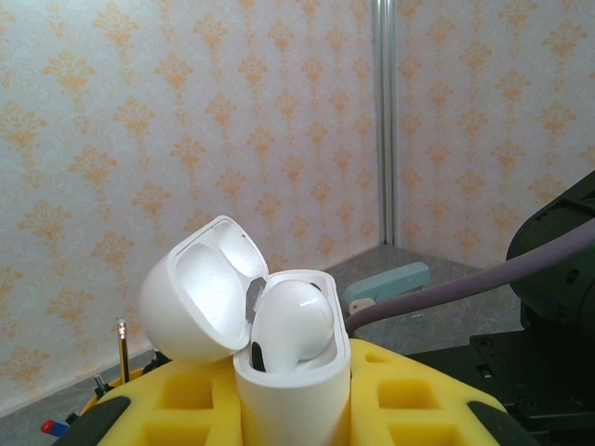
1. Which is the closer of the two, the open charging case seen at (290, 409) or the spot at pixel (28, 149)?
the open charging case seen at (290, 409)
2. The spot at pixel (115, 138) and the spot at pixel (416, 176): which one is nearer to the camera?
the spot at pixel (115, 138)
3. what depth is the spot at pixel (93, 384) at
49.8 centimeters
4. Depth of the spot at pixel (93, 83) from the viewer?
49.4 centimeters
5. How much is the distance from the spot at pixel (115, 138) to the open charging case seen at (290, 409)?
55.2 centimeters
6. Estimate the camera's range to the spot at pixel (76, 301).
52.2 centimeters
7. I want to know how far the spot at pixel (93, 384) is from the spot at pixel (28, 149).
32.4 centimeters
